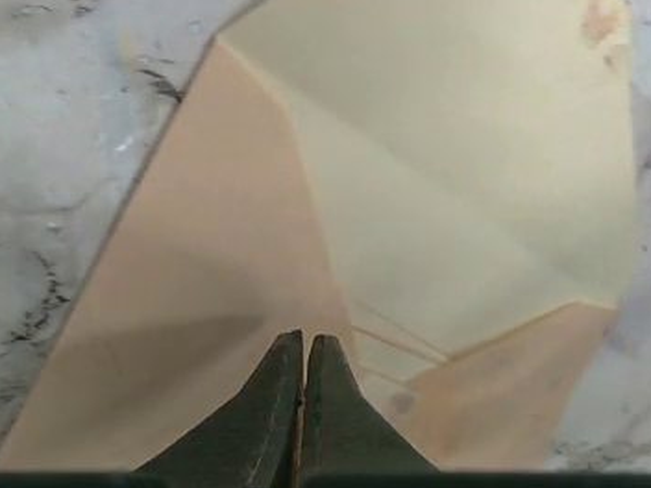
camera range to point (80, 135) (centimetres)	14
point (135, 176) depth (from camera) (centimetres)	15
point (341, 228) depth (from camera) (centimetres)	17
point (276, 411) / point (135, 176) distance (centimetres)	7
